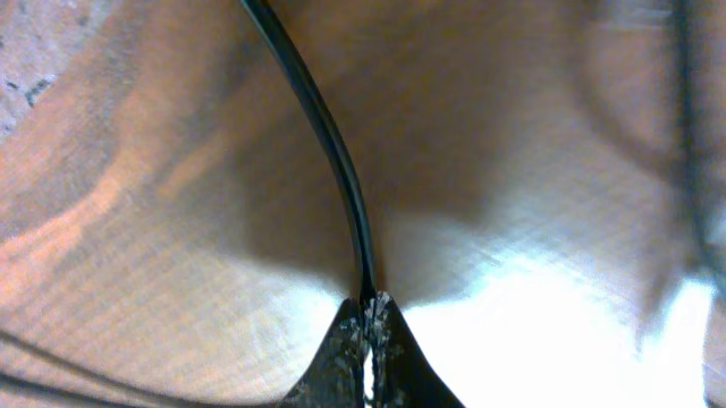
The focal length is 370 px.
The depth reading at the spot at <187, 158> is 3.6 inches.
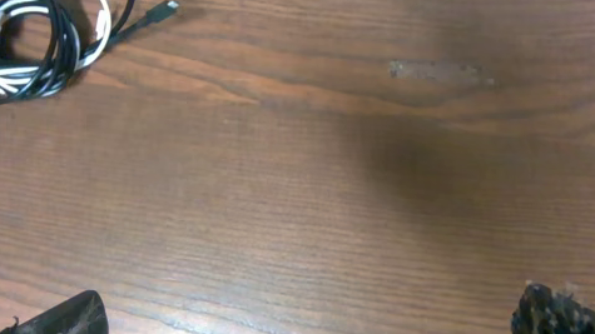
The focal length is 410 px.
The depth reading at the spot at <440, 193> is 11.6 inches.
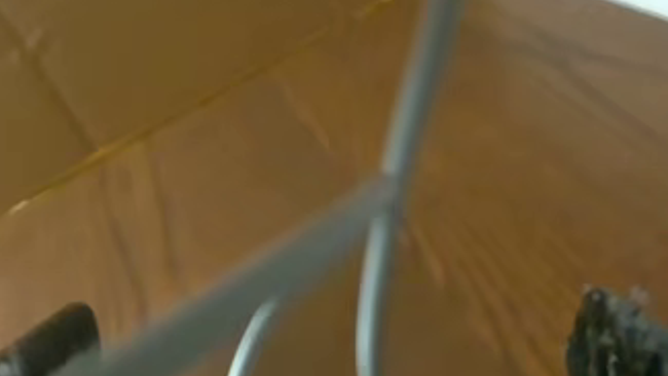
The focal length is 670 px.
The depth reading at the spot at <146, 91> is 35.1 inches.
